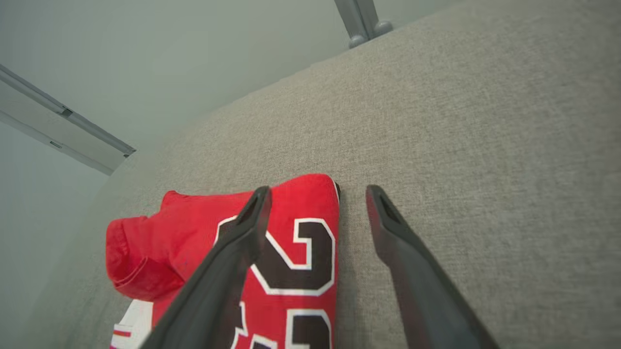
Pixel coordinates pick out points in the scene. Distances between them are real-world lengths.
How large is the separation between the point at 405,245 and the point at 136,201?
1.231 feet

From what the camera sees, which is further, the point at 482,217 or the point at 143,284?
the point at 143,284

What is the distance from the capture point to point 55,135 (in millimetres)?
718

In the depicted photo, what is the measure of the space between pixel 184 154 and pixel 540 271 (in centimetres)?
36.6

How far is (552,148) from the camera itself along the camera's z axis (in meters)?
0.12

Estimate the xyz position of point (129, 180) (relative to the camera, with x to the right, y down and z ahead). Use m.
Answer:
(-0.311, 0.013, 0.397)

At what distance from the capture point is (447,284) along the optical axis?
0.06 meters

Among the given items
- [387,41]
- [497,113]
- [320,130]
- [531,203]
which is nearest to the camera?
[531,203]

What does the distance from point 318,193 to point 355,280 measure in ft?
0.18

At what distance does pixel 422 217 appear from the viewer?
131mm

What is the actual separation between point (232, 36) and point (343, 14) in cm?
24.5

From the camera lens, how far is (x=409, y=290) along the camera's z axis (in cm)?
6.6

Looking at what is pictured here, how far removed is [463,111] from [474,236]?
82 mm

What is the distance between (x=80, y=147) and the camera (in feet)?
2.48

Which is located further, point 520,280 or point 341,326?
point 341,326

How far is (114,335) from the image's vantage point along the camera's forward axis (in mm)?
192

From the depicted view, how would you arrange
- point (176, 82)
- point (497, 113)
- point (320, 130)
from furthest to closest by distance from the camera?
point (176, 82), point (320, 130), point (497, 113)

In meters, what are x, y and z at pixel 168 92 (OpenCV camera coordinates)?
(-0.407, -0.225, 0.663)

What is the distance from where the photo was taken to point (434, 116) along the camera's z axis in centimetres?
16.1

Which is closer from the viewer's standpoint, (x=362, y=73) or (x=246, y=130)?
(x=362, y=73)

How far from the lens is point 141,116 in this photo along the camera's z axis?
0.75 meters

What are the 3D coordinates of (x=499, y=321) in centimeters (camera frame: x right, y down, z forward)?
(7.8, 6.2, 9.6)

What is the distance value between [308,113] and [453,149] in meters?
0.14
